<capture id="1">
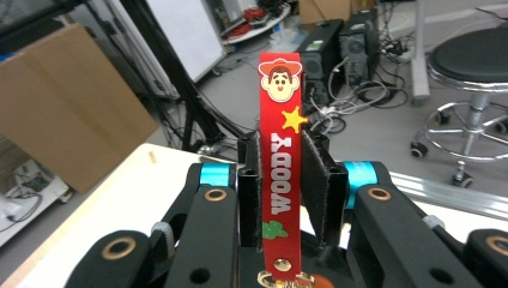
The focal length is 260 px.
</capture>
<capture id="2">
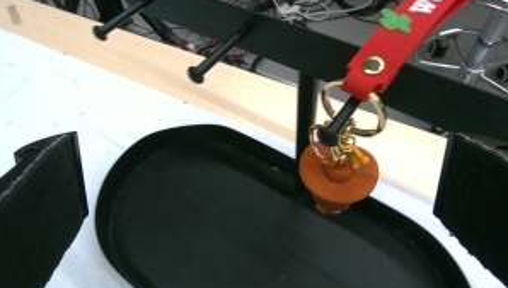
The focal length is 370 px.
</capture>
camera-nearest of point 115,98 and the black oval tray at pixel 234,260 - the black oval tray at pixel 234,260
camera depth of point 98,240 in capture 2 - 1.0 ft
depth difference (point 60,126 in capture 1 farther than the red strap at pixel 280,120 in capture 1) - 4.8 ft
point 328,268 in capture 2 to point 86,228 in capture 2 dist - 0.7 ft
